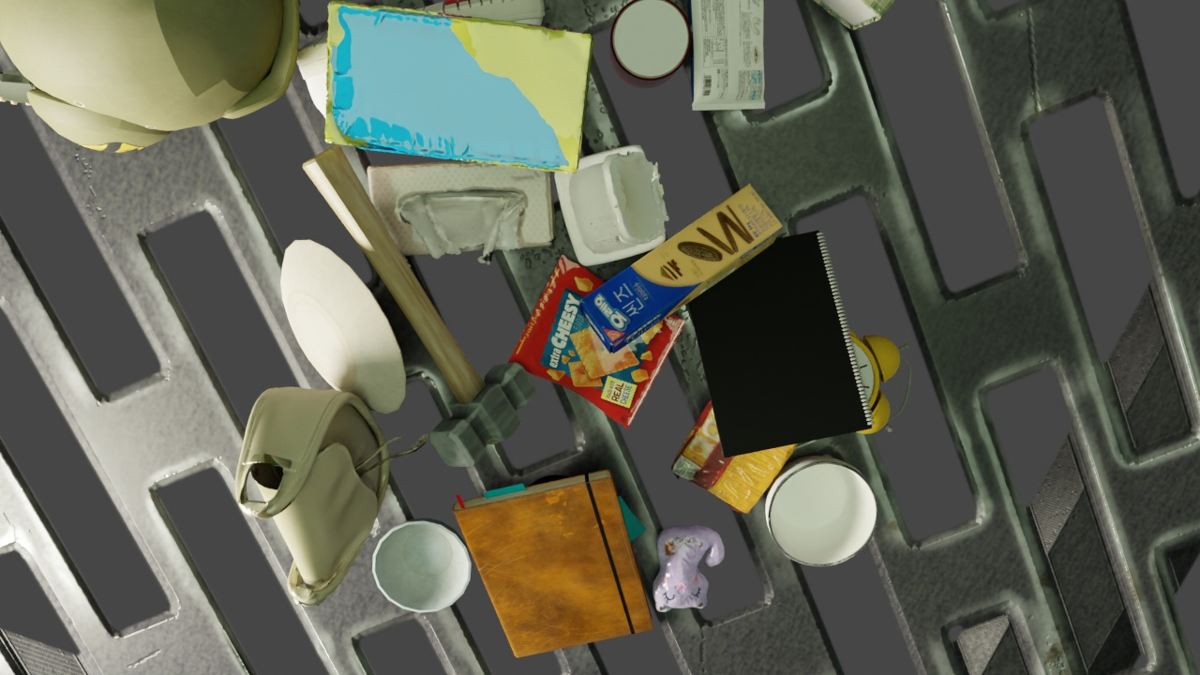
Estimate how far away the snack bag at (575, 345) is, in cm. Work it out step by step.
Opposite edges: (533, 308), (658, 373)
True size ≈ 14.6 cm
Size in the image = √((658 - 533)² + (373 - 308)²) = 141 px
Focal length ≈ 860 px
Depth = focal length × true size / size in the image = 860 × 14.6 / 141 = 89.0 cm
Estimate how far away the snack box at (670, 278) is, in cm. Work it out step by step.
Opposite edges: (593, 329), (769, 208)
True size ≈ 21.0 cm
Size in the image = √((769 - 593)² + (329 - 208)²) = 214 px
Depth = focal length × true size / size in the image = 860 × 21.0 / 214 = 84.4 cm
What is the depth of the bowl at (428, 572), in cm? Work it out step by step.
Opposite edges: (372, 566), (472, 566)
True size ≈ 11.0 cm
Size in the image = 472 - 372 = 100 px
Depth = focal length × true size / size in the image = 860 × 11.0 / 100 = 94.6 cm
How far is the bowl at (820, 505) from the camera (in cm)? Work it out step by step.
Opposite edges: (764, 511), (877, 511)
True size ≈ 12.0 cm
Size in the image = 877 - 764 = 113 px
Depth = focal length × true size / size in the image = 860 × 12.0 / 113 = 91.3 cm
